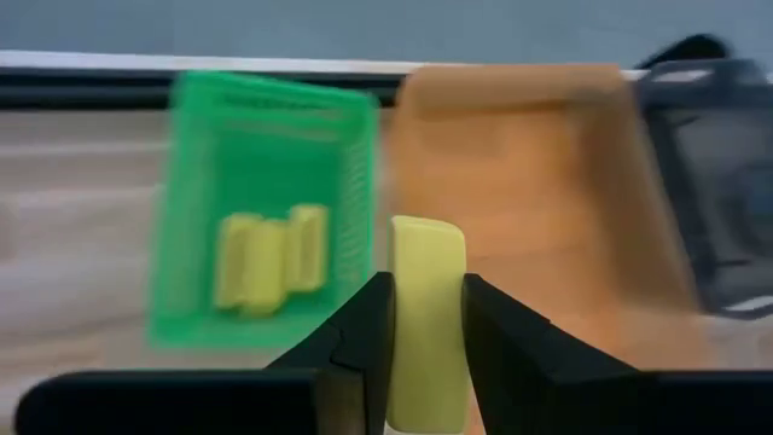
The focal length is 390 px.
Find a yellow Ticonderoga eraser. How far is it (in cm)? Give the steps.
Position in the image: (307, 233)
Opposite edges: (307, 204), (307, 291)
Apparent size = 291 - 204 = 87 px
Physical size ≈ 6.0 cm
Distance from the camera = focal length × physical size / apparent size = 390 × 6.0 / 87 = 26.9 cm
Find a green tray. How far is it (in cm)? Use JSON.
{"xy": [274, 138], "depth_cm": 28.4}
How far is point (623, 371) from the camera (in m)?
0.06
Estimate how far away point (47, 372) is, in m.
0.22
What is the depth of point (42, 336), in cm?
22.5
